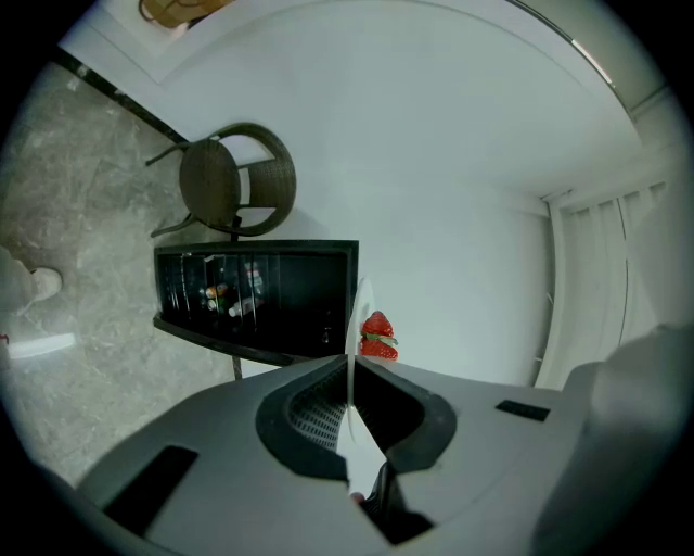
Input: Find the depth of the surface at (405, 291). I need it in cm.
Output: 101.1 centimeters
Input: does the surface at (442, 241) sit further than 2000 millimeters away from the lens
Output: no
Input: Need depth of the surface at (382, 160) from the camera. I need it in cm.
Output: 88.4 centimeters
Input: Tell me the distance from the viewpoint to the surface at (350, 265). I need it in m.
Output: 0.467 meters
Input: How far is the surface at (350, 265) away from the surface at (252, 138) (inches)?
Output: 33.3 inches
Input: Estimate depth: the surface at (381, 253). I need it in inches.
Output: 39.7 inches
